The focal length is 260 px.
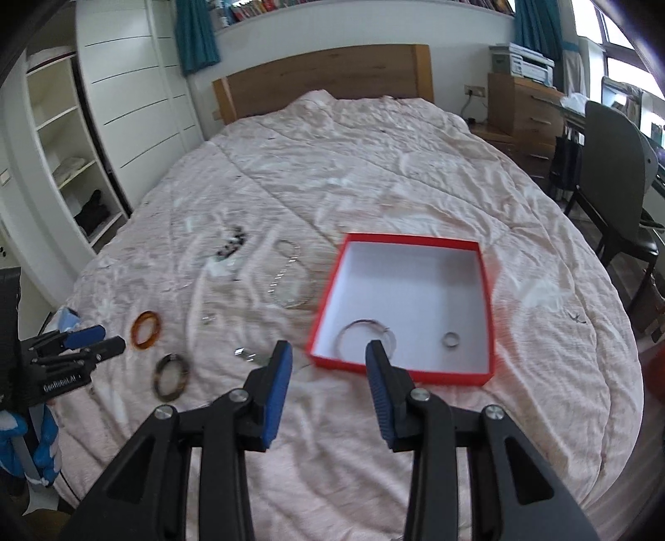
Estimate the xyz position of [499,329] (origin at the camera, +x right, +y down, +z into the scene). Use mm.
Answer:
(215, 62, 266)

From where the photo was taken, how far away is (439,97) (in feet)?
4.434

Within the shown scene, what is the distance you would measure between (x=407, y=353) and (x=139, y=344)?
0.438 meters

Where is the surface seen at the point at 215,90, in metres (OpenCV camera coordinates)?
(-0.860, -1.436, 1.398)

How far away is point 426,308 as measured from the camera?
319mm

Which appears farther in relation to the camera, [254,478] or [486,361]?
[486,361]

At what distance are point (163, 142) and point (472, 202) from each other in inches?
71.03

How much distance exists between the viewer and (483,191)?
478mm

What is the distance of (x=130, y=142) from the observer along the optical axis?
0.982m

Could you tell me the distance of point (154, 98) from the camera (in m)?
1.067

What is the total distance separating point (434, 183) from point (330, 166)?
0.303 meters

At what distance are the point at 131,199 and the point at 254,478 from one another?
1.541m

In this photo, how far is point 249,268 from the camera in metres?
0.417

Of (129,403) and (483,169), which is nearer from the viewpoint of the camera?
(129,403)

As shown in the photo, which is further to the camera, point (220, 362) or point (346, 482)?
point (220, 362)

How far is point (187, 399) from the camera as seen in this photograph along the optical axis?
281mm

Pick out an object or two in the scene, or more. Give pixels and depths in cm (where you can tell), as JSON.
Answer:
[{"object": "wooden headboard", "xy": [324, 79], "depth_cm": 134.4}, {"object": "small silver ring", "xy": [452, 340]}, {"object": "thin silver bangle", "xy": [366, 336]}, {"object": "wooden dresser", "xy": [524, 108]}]

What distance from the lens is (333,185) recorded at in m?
0.585
